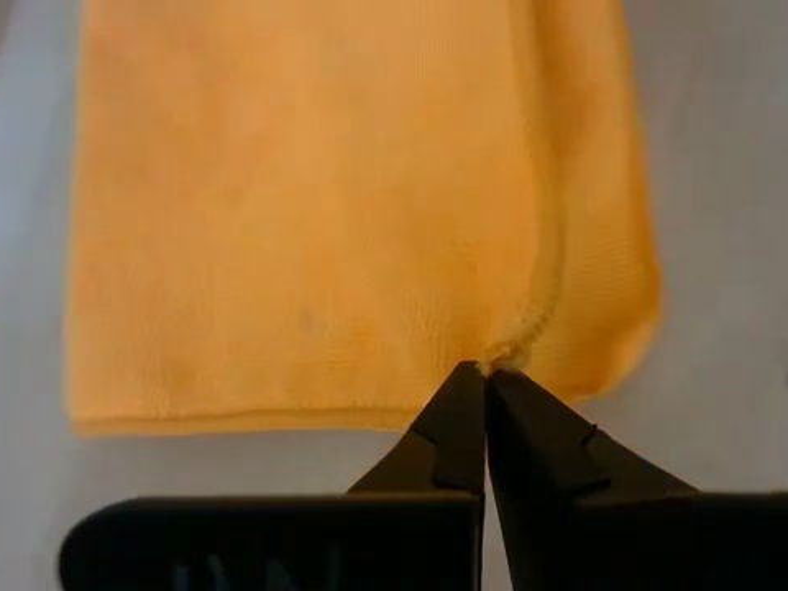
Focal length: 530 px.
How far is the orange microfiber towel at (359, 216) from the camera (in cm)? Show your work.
True span ≈ 20.2 cm
Edge pixels: (73, 216), (645, 216)
Span in pixels = 645 - 73 = 572 px
Depth = focal length · true span / span in pixels = 530 · 20.2 / 572 = 18.7 cm
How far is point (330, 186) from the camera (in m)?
0.178
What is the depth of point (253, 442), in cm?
18.3
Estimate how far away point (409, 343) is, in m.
0.161
